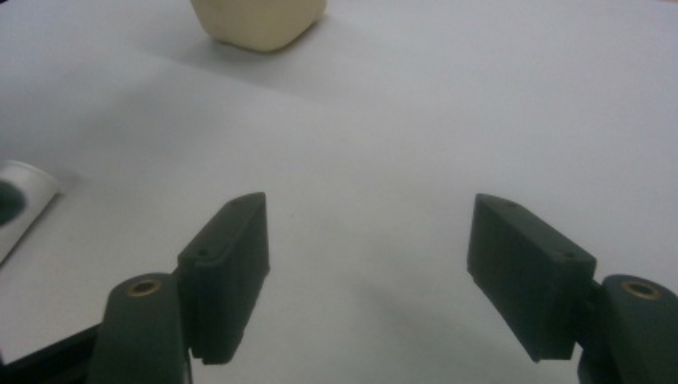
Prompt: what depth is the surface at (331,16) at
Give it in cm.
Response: The depth is 29.2 centimetres.

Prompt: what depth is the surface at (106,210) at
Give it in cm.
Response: The depth is 18.3 centimetres.

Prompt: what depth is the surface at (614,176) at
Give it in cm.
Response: The depth is 16.9 centimetres.

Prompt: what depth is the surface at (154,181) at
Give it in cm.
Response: The depth is 19.3 centimetres.

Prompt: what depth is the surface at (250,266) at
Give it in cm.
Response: The depth is 8.4 centimetres.

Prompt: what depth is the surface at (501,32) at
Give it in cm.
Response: The depth is 25.5 centimetres.

